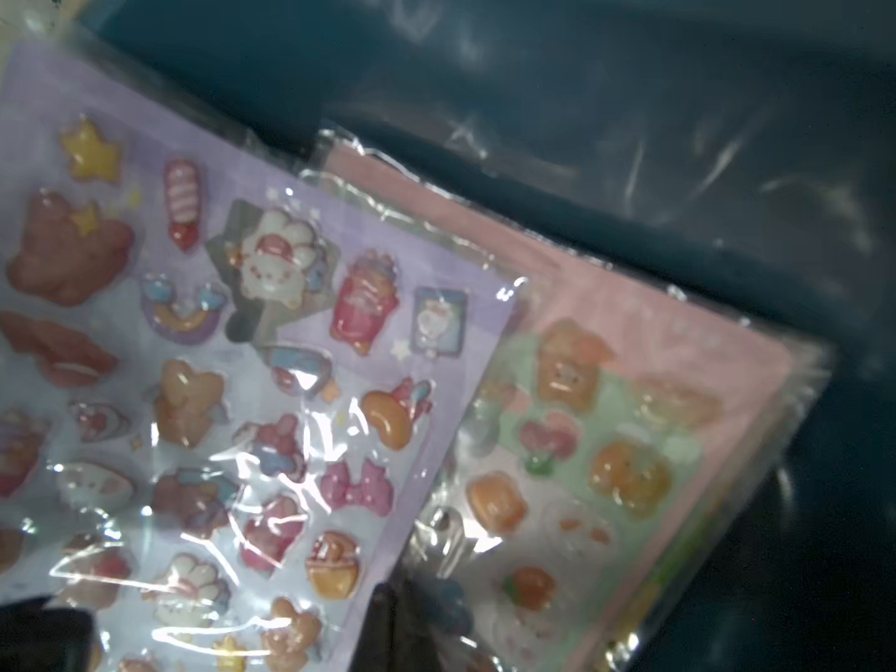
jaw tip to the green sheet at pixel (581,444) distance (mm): 54
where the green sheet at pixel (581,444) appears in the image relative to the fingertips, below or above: above
